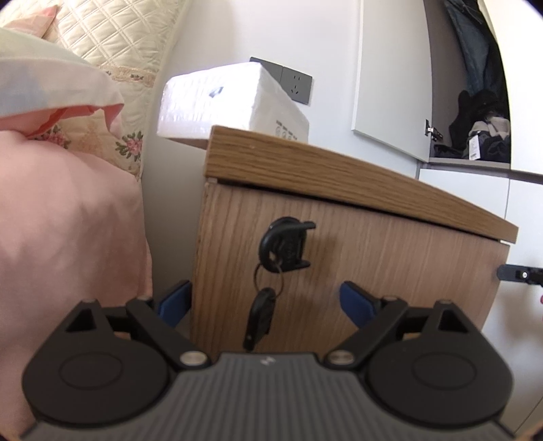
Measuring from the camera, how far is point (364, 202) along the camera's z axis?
0.14 metres

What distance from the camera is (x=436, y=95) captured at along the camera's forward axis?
2.332 ft

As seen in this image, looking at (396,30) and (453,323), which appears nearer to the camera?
(453,323)

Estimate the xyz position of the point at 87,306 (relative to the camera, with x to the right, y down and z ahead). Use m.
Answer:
(-0.071, 0.031, 0.075)

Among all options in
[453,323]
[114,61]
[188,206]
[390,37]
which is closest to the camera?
[453,323]

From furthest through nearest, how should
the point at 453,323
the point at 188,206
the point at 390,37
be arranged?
1. the point at 390,37
2. the point at 188,206
3. the point at 453,323

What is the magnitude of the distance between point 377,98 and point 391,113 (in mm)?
68

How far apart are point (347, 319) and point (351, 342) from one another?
108 mm

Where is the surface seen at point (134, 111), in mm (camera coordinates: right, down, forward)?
(-234, -198, 357)

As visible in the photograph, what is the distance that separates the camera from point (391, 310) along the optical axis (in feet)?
0.27

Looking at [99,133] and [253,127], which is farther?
[99,133]

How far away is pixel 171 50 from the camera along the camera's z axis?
410 mm

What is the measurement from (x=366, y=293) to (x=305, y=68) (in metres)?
0.64

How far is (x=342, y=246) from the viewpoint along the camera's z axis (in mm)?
151

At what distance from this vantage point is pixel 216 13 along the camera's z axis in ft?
1.49

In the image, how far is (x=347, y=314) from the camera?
0.13 metres

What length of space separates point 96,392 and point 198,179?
21.19 inches

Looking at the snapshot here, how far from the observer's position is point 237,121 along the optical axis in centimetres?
15.1

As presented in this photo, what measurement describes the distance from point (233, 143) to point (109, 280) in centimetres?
14.8

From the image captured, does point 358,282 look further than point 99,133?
No

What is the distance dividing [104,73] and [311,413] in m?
0.32

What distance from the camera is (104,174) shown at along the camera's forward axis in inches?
8.63

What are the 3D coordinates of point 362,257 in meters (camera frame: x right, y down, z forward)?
(0.061, 0.021, 0.157)
